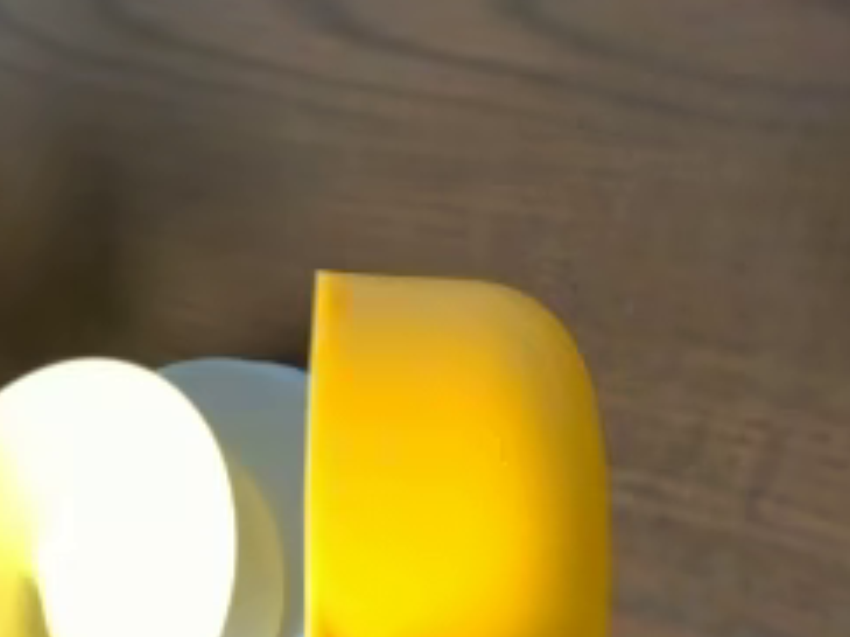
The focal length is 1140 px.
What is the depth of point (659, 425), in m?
0.315
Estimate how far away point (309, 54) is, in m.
0.420
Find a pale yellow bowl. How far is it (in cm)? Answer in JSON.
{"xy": [82, 572], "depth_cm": 34.3}
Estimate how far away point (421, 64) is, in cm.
39.3
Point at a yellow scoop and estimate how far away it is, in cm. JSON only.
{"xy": [456, 460], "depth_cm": 11.1}
